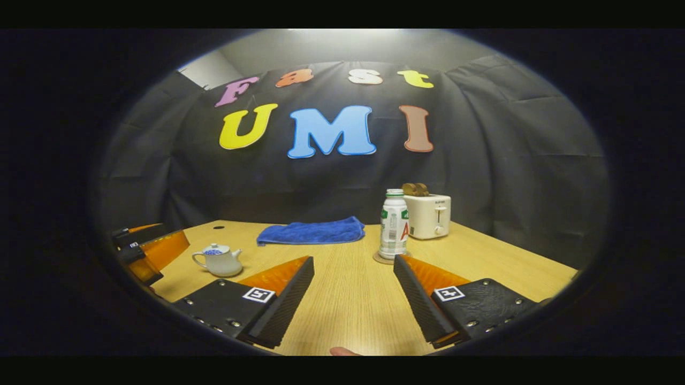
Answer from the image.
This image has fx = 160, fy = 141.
the round coaster seen at (381, 260) z-depth ... 13.2 inches
camera depth of the white toaster seen at (428, 215) ... 17.1 inches
more distant: the teapot seen at (218, 260) or the blue towel seen at (311, 232) ... the blue towel
pixel (419, 104) depth from viewpoint ... 22.7 inches
camera-nearest of pixel (282, 273) and the table seen at (347, 305) ... pixel (282, 273)
distance from camera to pixel (423, 293) ... 2.9 inches
pixel (370, 122) z distance from camera ... 23.9 inches
